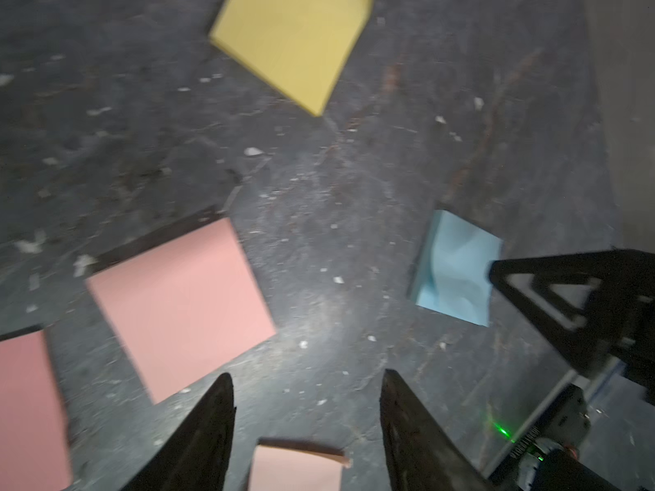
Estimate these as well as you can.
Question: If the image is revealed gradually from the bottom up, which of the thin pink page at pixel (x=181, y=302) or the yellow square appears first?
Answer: the thin pink page

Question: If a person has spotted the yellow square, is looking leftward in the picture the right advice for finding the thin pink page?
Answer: yes

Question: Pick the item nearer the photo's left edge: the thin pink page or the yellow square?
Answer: the thin pink page

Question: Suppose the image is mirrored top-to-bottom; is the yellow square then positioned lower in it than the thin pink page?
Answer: yes

